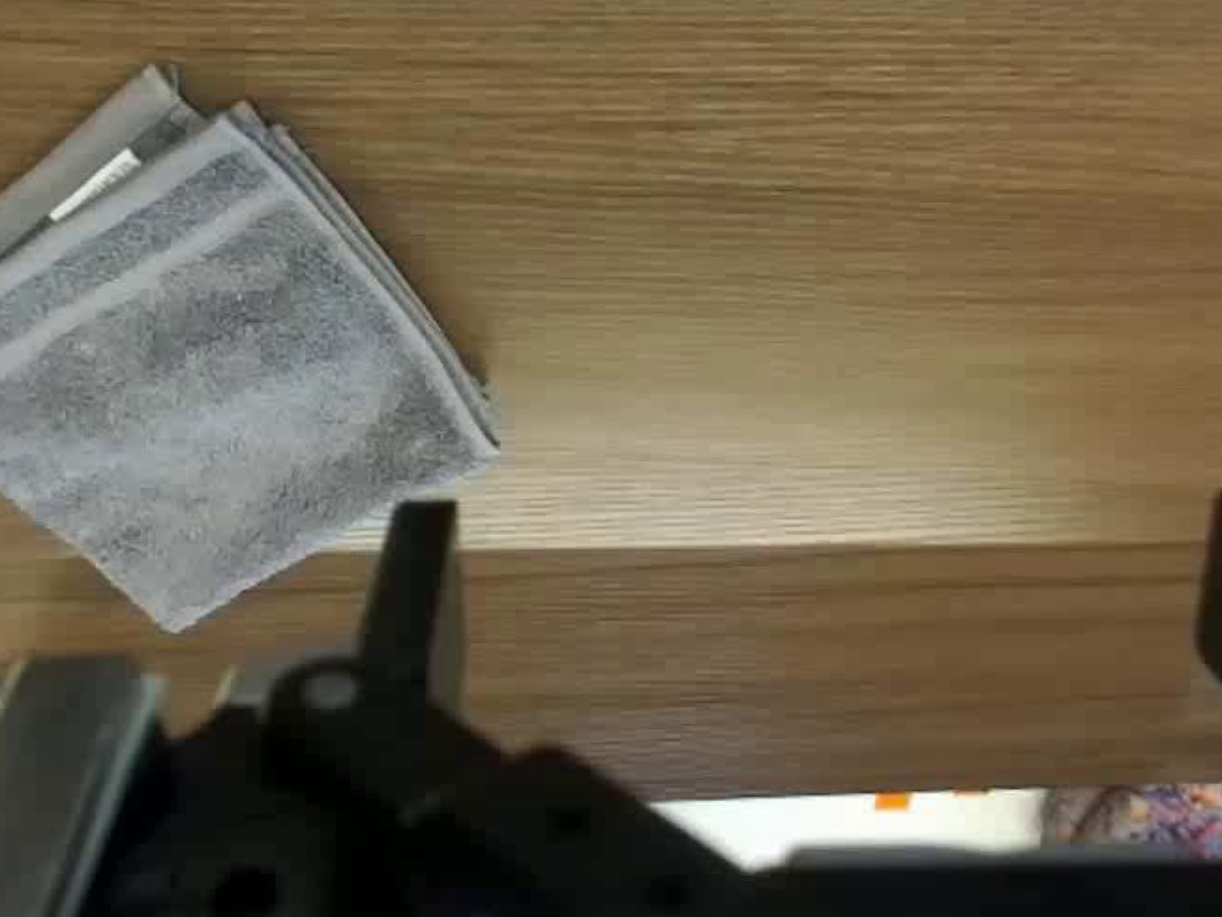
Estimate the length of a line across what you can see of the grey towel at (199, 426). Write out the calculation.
Actual size ≈ 17.4 cm
Opposite edges: (32, 172), (291, 565)
Apparent size = sqrt((291 - 32)^2 + (565 - 172)^2) = 471 px
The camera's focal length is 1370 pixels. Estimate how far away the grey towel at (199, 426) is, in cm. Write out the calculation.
Depth = focal length * actual size / apparent size = 1370 * 17.4 / 471 = 50.6 cm
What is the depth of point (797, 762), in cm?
68.0
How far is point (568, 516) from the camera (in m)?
0.581
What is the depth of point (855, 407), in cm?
56.1
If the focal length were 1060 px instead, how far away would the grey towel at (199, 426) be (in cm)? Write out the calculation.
Depth = focal length * actual size / apparent size = 1060 * 17.4 / 471 = 39.2 cm
